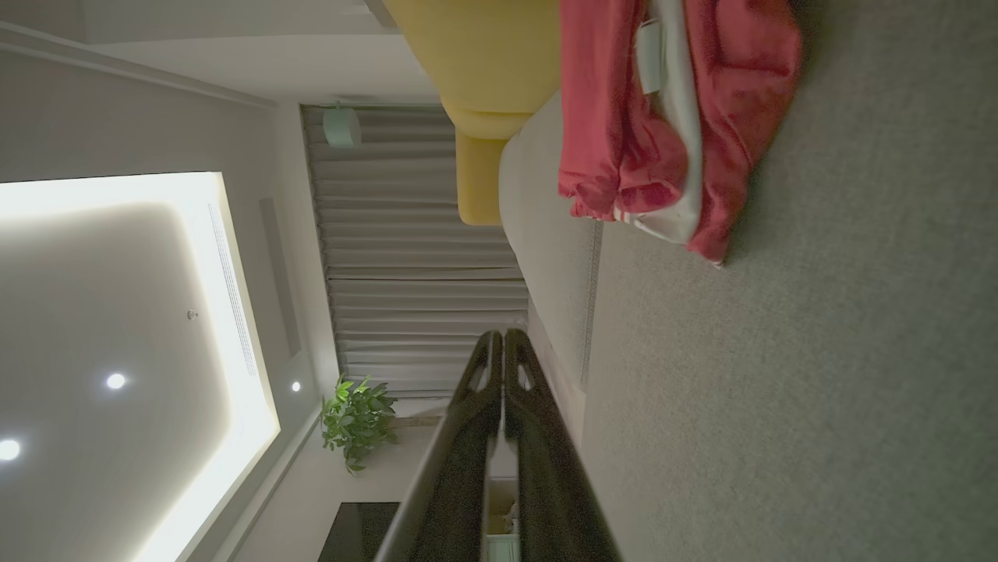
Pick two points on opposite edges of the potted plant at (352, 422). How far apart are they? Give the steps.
True size ~ 71.3 cm
Edges: (323, 446), (386, 396)
Apparent size = sqrt((386 - 323)**2 + (446 - 396)**2) = 80 px
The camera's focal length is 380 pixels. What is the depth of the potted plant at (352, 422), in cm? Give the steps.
Distance from the camera = focal length * true size / apparent size = 380 * 71.3 / 80 = 338.7 cm
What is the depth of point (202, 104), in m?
2.511
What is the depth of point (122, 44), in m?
1.507
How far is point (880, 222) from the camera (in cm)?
11.1
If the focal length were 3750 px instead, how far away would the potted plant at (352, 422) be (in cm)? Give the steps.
Distance from the camera = focal length * true size / apparent size = 3750 * 71.3 / 80 = 3342.2 cm
